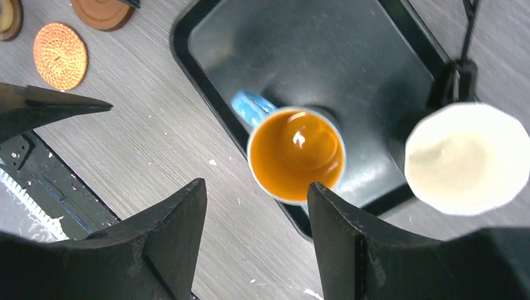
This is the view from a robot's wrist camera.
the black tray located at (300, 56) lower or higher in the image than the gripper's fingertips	Higher
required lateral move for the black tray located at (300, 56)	Right
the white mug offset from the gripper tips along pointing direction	52 mm
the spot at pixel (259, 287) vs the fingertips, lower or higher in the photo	Lower
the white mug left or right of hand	Right
